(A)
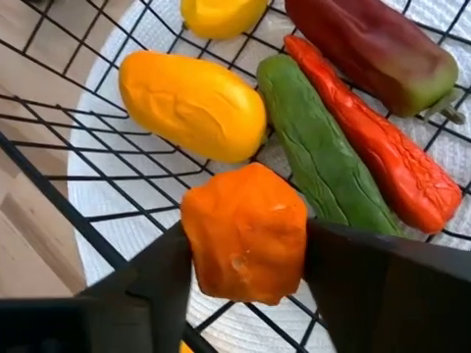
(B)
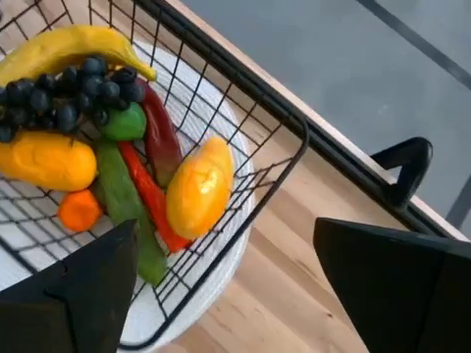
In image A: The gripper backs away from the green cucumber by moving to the left.
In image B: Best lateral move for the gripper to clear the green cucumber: right.
